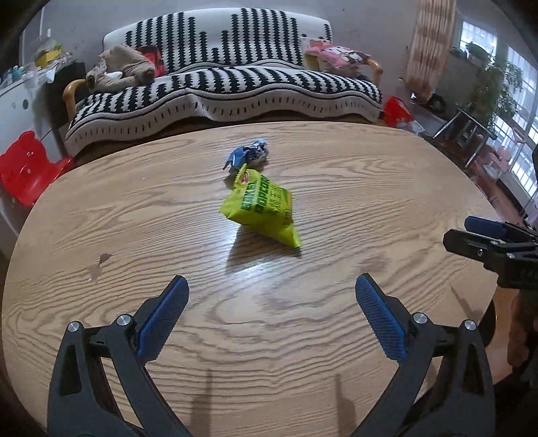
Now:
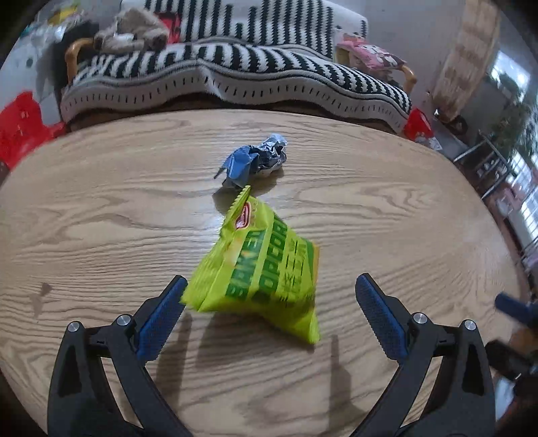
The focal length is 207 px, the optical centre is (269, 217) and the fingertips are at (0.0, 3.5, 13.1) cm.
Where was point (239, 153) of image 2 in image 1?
[237, 151]
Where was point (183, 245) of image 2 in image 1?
[210, 209]
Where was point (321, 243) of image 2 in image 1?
[298, 197]
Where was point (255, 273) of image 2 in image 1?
[254, 197]
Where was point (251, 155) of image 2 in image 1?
[244, 151]
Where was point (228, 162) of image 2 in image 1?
[230, 157]
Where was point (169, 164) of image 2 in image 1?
[187, 168]
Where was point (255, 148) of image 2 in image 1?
[246, 147]
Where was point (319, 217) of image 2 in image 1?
[295, 184]
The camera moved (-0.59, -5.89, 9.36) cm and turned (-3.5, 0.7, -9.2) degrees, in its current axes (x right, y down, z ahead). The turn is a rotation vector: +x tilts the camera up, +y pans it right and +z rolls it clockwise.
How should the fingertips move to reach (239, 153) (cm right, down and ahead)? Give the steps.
In image 1: (237, 151)
Lens distortion: too large to triangulate
Depth ≈ 17.1 cm
Right of the camera ≈ -2.6 cm
Down from the camera ≈ -5.5 cm
Offset = (right, down, depth) - fingertips = (-2.6, -5.5, 17.1) - (0.0, 3.5, 13.1) = (-2.6, -9.0, 4.0) cm
Would the fingertips close on that exact spot? no
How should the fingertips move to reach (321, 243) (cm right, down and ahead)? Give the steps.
In image 1: (298, 197)
Lens distortion: small
Without the rotation = (298, 197) rotated by (3.5, -0.7, 9.2) degrees = (299, 189)
Disparity in y = 189 - 243 = -54 px
Pixels from centre = 189 - 217 = -28 px
Depth = (focal length · move down - pixels from centre · move ahead) / disparity = (207 · (-5.89) - (-28) · 9.36) / (-54) = (-1219.23 - (-262.08)) / (-54) = -957.15 / (-54) = 17.7 cm
Right of the camera ≈ 4.6 cm
Down from the camera ≈ 2.3 cm
Offset = (right, down, depth) - fingertips = (4.6, 2.3, 17.7) - (0.0, 3.5, 13.1) = (4.6, -1.2, 4.6) cm
Would the fingertips close on that exact spot? no
